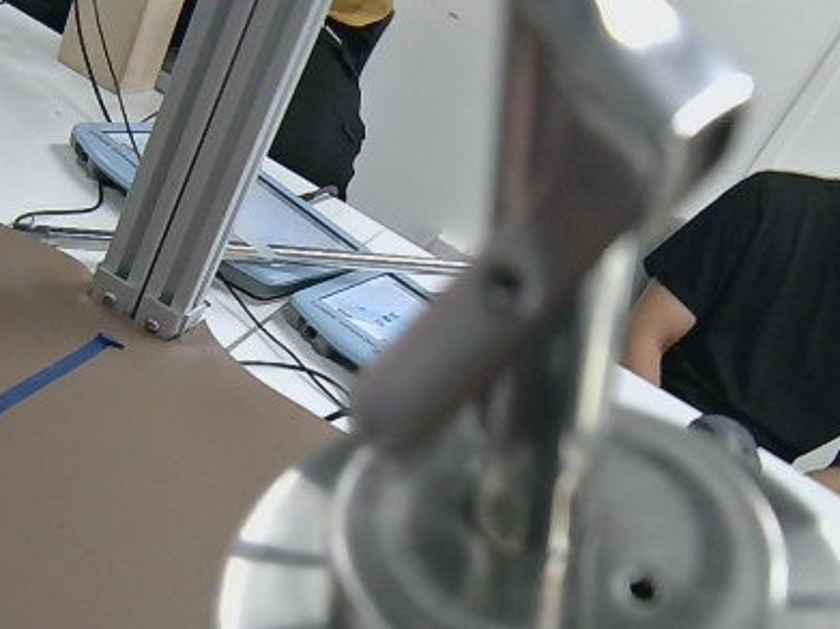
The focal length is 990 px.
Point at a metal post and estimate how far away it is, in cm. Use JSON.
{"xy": [233, 123], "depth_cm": 57.1}
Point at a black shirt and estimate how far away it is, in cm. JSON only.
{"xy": [819, 335], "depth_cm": 148.6}
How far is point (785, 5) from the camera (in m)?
2.205
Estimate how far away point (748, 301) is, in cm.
149.3
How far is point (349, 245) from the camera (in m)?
1.127
